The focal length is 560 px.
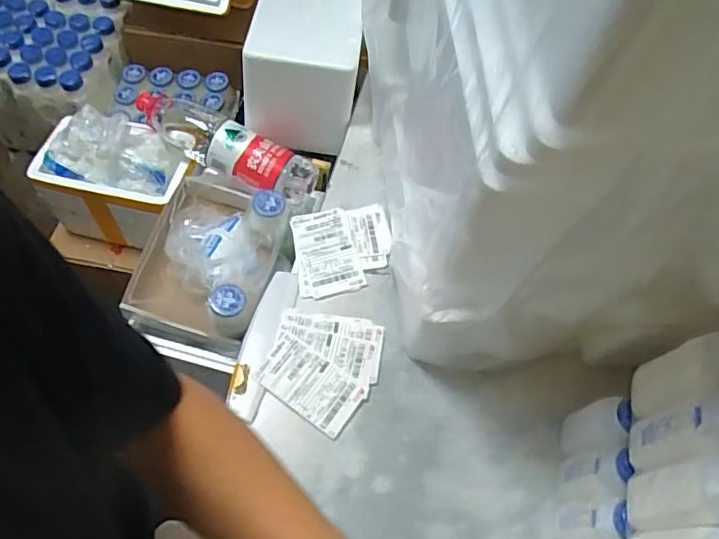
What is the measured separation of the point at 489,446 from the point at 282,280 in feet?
1.12

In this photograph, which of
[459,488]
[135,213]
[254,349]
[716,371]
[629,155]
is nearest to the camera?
[629,155]

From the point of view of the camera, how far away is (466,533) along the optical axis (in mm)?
631

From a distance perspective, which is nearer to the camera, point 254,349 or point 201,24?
point 254,349

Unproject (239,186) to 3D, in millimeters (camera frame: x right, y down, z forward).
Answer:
(-188, -129, 861)

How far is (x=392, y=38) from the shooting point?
2.241ft

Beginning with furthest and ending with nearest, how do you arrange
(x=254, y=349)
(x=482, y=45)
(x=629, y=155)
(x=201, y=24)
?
1. (x=201, y=24)
2. (x=254, y=349)
3. (x=482, y=45)
4. (x=629, y=155)

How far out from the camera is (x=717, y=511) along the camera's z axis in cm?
41.2

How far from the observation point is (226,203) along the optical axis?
2.910ft

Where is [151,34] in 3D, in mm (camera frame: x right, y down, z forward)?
(-401, -454, 1057)

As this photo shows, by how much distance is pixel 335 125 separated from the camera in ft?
2.98

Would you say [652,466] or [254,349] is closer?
[652,466]

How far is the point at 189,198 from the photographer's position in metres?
0.87

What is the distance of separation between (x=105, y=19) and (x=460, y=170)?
3.203 ft

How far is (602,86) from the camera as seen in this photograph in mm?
272

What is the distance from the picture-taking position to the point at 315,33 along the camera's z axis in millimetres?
922

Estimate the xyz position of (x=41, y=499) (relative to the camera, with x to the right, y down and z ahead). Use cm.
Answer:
(-14.0, 10.1, 23.9)

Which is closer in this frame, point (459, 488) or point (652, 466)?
point (652, 466)

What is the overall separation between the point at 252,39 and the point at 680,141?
82.9cm

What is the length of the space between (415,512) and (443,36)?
0.50m

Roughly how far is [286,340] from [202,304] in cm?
15.9

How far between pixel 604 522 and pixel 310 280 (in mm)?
433

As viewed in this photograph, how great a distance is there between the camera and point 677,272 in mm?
450
